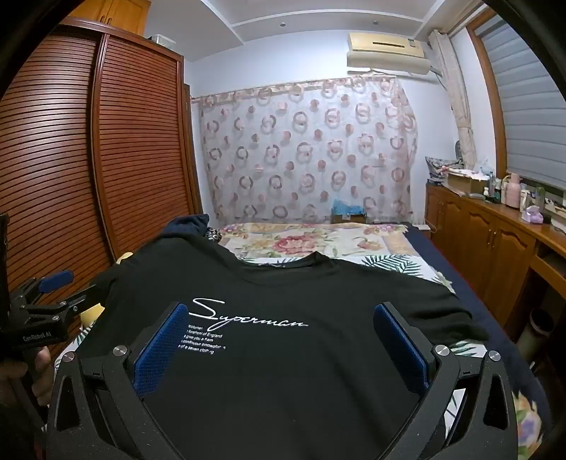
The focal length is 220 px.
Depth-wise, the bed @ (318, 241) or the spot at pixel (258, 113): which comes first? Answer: the bed @ (318, 241)
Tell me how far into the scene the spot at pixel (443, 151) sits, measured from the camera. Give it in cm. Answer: 178.1 cm
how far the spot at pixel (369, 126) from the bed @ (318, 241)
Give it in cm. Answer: 131.8 cm
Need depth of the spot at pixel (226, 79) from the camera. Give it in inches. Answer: 80.8 in
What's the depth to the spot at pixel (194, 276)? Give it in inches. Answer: 14.8 in
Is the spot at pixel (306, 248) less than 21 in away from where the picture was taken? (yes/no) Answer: no
